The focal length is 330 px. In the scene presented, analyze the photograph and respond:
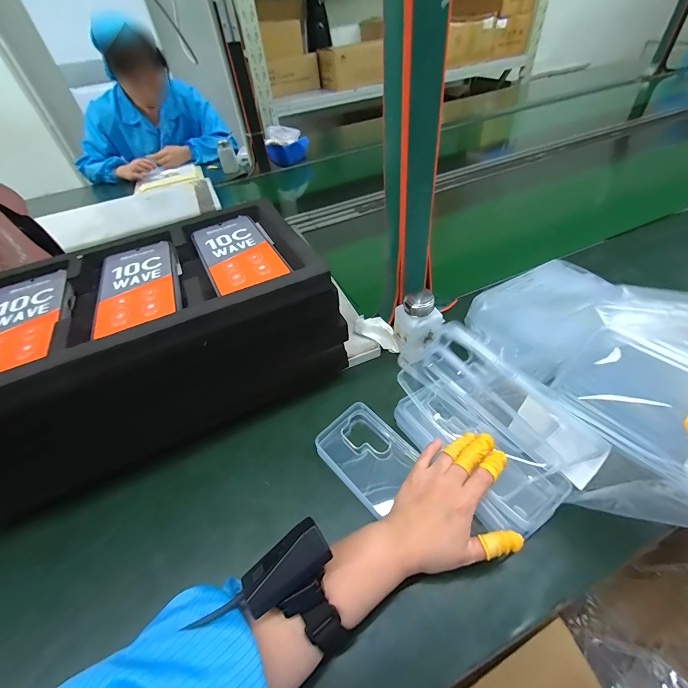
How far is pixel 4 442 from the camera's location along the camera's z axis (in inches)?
11.17

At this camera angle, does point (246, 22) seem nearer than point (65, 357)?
No

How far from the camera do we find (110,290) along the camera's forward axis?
0.36m

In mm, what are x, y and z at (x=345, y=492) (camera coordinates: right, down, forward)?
(2, 168, 376)

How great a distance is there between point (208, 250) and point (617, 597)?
85.6 centimetres

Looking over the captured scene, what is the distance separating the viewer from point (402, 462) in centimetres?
38.8

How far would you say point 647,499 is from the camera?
0.27m

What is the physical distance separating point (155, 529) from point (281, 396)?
19.9cm

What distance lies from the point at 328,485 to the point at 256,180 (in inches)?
44.50

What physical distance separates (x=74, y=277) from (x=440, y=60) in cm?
43.7

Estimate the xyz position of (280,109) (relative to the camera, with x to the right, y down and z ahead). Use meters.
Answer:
(-0.355, -1.318, 1.861)

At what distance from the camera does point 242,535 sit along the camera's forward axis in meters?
0.35

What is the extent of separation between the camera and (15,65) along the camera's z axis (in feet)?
5.12

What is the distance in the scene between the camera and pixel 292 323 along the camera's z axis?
1.150 ft

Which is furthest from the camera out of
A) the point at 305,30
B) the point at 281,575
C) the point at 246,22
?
the point at 305,30

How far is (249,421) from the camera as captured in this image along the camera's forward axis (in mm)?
441

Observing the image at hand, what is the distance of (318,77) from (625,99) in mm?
1642

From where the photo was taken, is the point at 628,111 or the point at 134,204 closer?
the point at 134,204

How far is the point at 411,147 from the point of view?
1.111 ft

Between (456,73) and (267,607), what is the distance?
2873 millimetres

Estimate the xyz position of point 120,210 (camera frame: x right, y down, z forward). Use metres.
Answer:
(-0.735, -0.437, 1.089)

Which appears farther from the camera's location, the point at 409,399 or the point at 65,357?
the point at 409,399

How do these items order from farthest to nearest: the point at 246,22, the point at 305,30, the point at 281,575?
1. the point at 305,30
2. the point at 246,22
3. the point at 281,575
